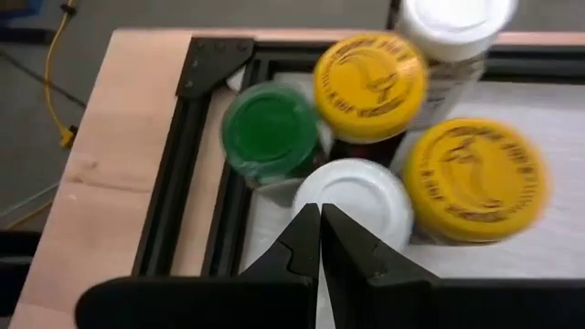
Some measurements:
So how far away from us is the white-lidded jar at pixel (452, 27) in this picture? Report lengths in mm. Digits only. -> 130
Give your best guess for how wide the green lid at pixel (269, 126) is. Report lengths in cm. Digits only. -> 4.6
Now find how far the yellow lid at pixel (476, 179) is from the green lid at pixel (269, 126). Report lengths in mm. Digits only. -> 89
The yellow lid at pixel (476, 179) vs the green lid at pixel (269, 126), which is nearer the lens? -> yellow lid
